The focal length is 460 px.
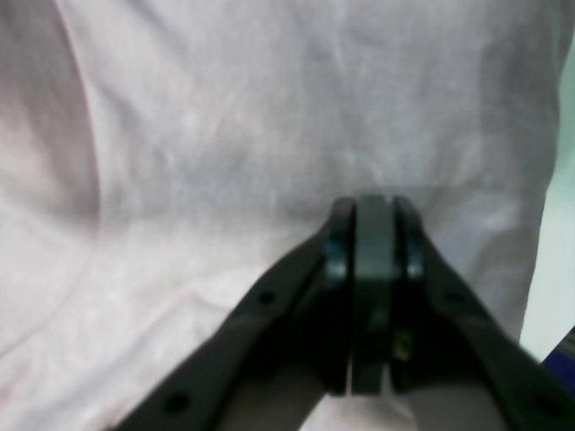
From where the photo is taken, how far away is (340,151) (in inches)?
6.18

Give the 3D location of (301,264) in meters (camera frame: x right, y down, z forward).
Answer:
(0.003, 0.010, 0.098)

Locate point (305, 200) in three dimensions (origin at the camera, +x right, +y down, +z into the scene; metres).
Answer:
(0.007, -0.005, 0.160)

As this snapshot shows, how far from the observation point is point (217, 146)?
15.9cm

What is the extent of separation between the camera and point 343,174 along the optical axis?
0.16m

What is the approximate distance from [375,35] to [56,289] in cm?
14.5

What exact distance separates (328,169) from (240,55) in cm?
4.5

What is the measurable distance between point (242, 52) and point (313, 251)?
0.265 ft

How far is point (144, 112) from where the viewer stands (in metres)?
0.16

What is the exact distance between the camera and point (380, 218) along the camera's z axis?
4.02 inches

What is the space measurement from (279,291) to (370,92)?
8.9cm

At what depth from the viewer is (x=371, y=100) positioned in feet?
0.50

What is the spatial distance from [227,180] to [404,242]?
81 millimetres

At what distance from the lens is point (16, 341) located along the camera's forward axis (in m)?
0.19

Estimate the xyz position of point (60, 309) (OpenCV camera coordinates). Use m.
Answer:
(-0.082, 0.036, 0.185)

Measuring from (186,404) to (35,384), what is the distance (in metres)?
0.15

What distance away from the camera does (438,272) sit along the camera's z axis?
0.09m

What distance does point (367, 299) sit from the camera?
3.59 inches
